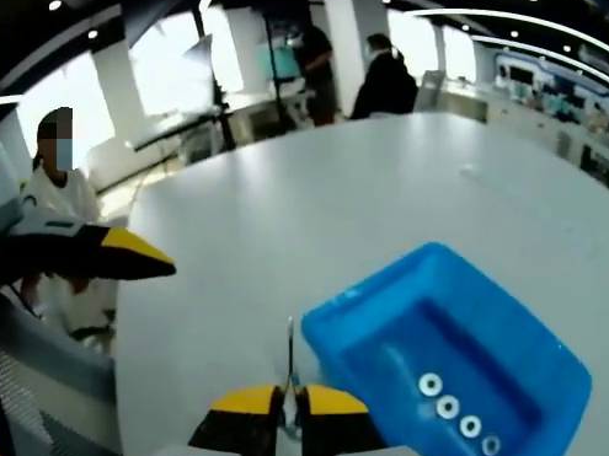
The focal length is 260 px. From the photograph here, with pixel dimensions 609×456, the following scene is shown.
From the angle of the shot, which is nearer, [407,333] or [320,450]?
[320,450]

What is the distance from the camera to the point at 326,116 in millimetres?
2420

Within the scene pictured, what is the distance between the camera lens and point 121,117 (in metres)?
2.909

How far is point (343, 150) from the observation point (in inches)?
21.81

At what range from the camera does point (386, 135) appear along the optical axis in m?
0.639

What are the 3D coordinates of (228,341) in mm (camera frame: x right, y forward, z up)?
(-62, 193, -92)

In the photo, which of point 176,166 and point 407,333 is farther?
point 176,166

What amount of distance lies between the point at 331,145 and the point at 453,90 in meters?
3.080

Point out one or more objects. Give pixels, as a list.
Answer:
- tweezers (288,361)

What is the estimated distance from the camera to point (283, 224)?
13.01 inches

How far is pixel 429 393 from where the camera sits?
0.432ft

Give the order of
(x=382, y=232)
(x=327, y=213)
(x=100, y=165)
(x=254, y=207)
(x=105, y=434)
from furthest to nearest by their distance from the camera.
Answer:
(x=100, y=165) > (x=254, y=207) > (x=327, y=213) > (x=382, y=232) > (x=105, y=434)

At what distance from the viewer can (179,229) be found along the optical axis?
0.361 m

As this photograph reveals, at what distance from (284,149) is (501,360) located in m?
0.594

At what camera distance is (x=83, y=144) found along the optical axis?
8.967 feet

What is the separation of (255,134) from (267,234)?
2674mm

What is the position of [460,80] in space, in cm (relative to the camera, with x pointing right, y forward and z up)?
(300.0, 376.8, 292.2)

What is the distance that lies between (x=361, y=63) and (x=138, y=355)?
3.938 m
